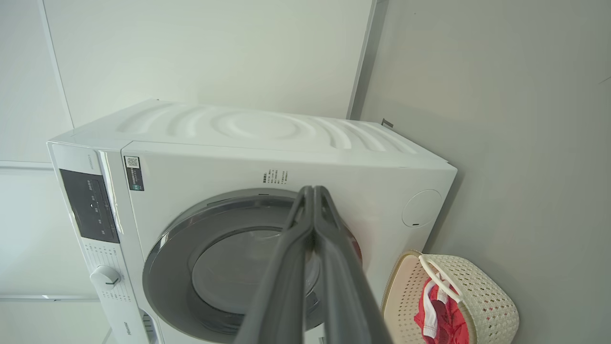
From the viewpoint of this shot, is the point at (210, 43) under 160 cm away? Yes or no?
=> yes
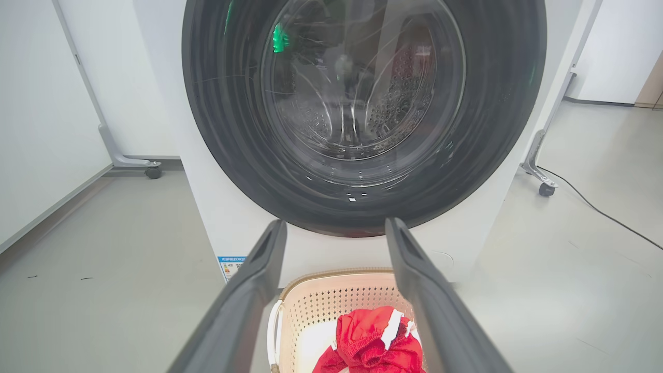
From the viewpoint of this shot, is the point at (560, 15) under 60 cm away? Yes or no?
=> yes
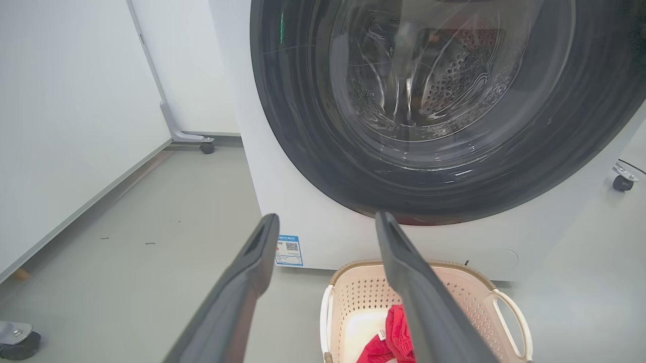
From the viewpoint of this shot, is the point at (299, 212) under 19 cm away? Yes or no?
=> no
